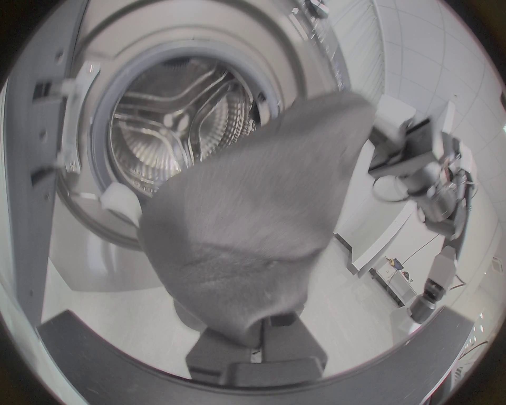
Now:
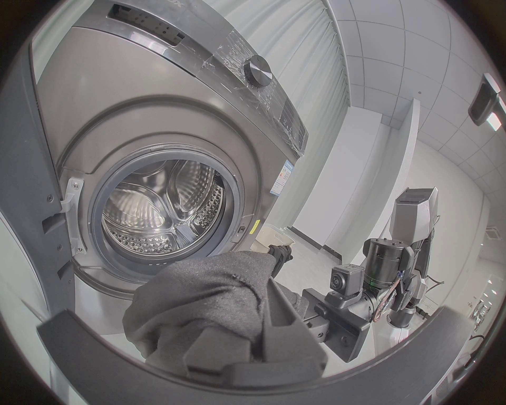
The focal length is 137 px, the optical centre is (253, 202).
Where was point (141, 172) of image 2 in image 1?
[164, 108]
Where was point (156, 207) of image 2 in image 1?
[174, 155]
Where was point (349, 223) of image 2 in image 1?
[367, 216]
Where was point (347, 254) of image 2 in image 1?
[360, 246]
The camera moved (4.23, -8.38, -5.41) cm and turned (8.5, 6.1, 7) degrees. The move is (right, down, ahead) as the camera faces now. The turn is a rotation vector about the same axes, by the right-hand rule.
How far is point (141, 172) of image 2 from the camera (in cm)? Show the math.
Match in image 1: (164, 108)
Lens distortion: too large to triangulate
Depth by eye ≈ 36.5 cm
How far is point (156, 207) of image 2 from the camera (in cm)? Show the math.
Match in image 1: (174, 155)
Lens distortion: too large to triangulate
Depth by eye ≈ 46.4 cm
